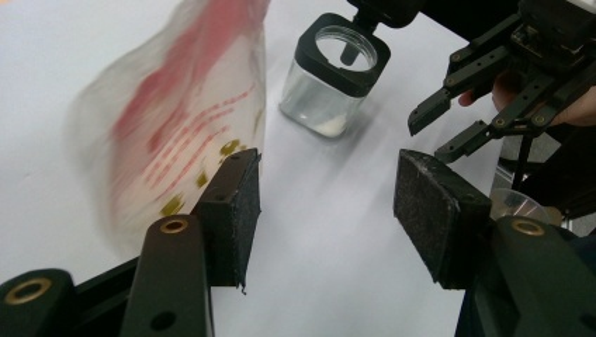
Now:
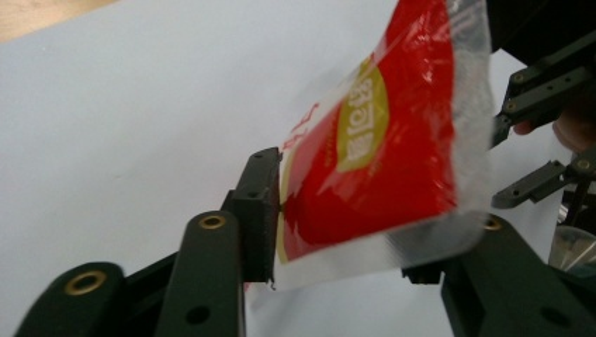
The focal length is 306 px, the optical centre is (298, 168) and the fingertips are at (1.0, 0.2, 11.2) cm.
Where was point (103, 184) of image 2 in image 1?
[11, 184]
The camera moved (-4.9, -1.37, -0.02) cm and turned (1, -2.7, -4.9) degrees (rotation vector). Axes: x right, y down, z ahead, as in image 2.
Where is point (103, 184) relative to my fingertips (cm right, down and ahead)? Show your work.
Same point in image 1: (11, 184)
Lens distortion: small
With the camera's turn undone = (11, 184) rotated by (-1, 2.7, 4.9) degrees = (36, 166)
Parallax in x = 36 - 103 = -67 px
Pixels from centre = 36 - 298 = -262 px
Depth = (focal length * move right - pixels from centre * move ahead) / parallax = (306 * (-4.9) - (-262) * (-0.02)) / (-67) = (-1499.4 - 5.24) / (-67) = -1504.64 / (-67) = 22.5 cm
Right of the camera ≈ -14.5 cm
Down from the camera ≈ 1.2 cm
From the fingertips = (right, down, depth) - fingertips = (-14.5, 1.2, 22.5) - (1.0, 0.2, 11.2) = (-15.5, 1.0, 11.3) cm
Between the fingers? no
